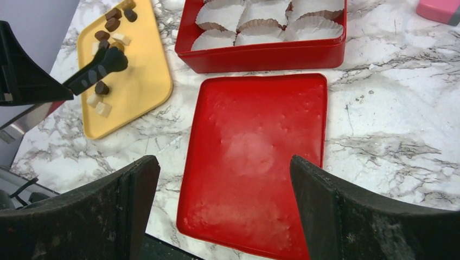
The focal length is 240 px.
> Find which of the yellow tray near (139, 85) and the red box near (318, 53) is closer to the robot's fingertips.
1. the yellow tray
2. the red box
2
> remaining fingertip advance to the red lid near (259, 124)?
1. 15.2 centimeters
2. 9.7 centimeters
1
> Must the end effector translate rightward to align with the red lid near (259, 124)?
1. No
2. Yes
2
